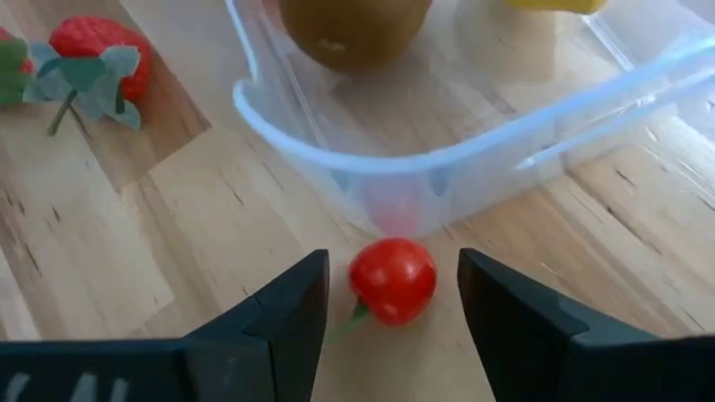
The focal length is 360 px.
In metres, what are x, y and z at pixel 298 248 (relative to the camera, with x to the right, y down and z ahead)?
(-0.024, 0.017, 0.132)

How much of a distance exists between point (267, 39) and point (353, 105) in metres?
0.050

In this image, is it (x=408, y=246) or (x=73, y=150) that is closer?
(x=408, y=246)

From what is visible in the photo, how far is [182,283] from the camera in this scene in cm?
13.0

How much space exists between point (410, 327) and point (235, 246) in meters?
0.069

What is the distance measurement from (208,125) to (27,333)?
9.7cm

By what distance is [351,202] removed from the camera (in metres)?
0.131

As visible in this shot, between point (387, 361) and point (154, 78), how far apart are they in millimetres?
147

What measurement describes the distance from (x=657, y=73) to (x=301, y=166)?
0.466 ft

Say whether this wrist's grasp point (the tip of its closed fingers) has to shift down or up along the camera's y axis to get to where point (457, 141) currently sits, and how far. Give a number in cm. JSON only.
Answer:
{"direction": "up", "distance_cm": 4.2}

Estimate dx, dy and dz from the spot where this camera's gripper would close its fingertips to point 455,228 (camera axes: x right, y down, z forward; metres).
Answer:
(0.021, -0.009, 0.018)

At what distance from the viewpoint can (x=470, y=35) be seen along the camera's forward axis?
157mm

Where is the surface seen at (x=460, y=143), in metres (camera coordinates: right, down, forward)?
(0.037, -0.022, 0.137)

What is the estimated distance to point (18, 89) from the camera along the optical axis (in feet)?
0.479

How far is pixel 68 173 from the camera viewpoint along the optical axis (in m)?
0.144

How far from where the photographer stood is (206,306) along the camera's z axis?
127 mm

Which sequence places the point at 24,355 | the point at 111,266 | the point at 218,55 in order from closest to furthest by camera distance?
the point at 24,355, the point at 111,266, the point at 218,55

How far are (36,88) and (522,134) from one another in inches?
6.91

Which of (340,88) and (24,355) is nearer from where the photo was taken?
(24,355)

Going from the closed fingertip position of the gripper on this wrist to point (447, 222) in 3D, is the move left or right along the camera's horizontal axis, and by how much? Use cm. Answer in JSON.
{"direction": "right", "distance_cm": 1.9}

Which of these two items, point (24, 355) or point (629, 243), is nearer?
point (24, 355)

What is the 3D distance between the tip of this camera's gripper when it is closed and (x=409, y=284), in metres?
0.010

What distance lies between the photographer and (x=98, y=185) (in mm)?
142

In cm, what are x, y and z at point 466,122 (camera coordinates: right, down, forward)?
(4.1, -3.1, 14.4)

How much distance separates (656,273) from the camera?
118mm

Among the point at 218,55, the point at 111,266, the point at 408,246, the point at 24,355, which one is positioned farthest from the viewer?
the point at 218,55

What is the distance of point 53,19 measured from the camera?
16.8cm
